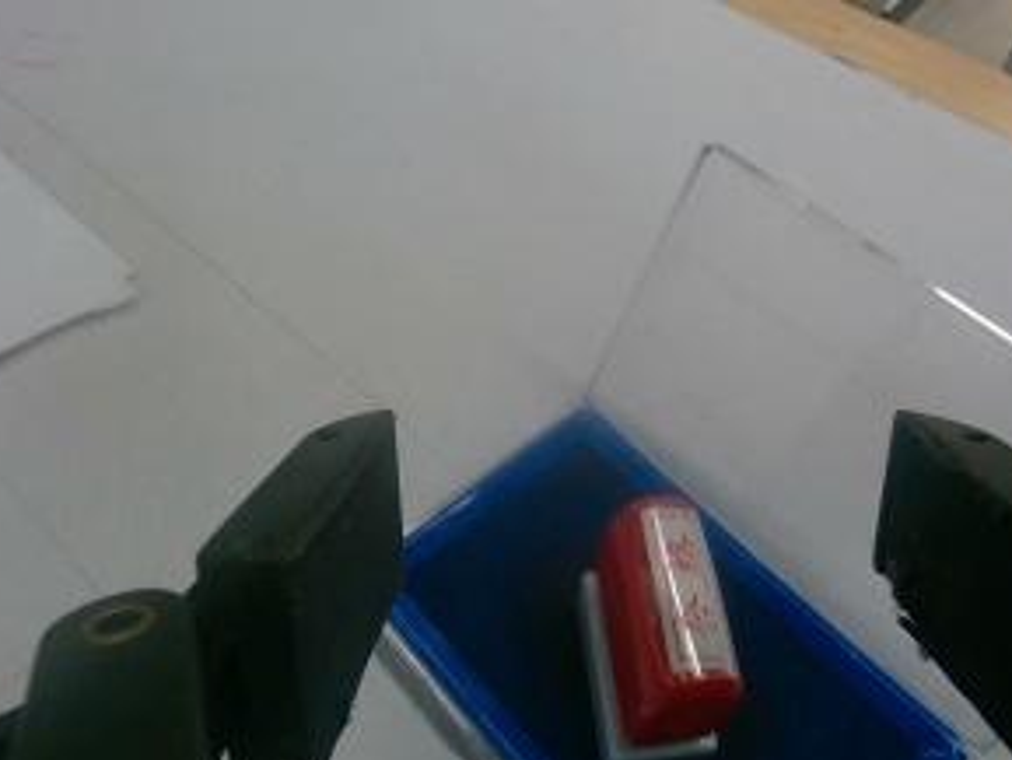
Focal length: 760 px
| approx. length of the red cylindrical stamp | 0.053 meters |
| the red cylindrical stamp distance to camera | 0.155 meters |
